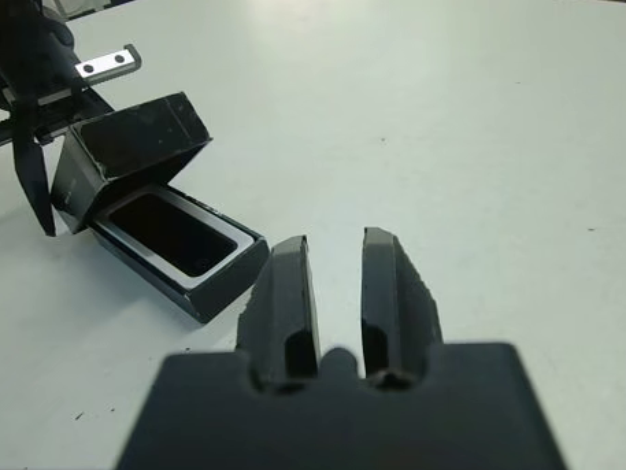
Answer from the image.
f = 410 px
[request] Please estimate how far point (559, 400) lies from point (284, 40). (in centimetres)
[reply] Approx. 49.5 cm.
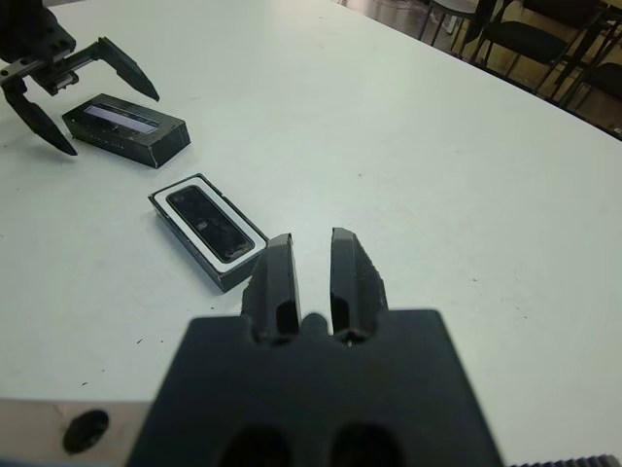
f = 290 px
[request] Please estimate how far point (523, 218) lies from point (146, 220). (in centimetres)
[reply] Approx. 37.3 cm.
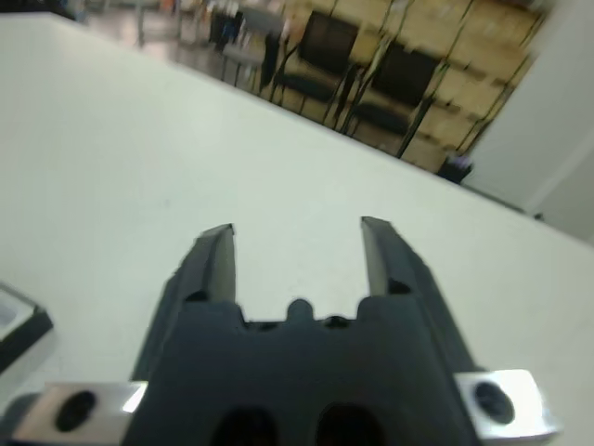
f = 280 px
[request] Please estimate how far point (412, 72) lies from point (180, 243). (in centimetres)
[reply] Approx. 246.5 cm.
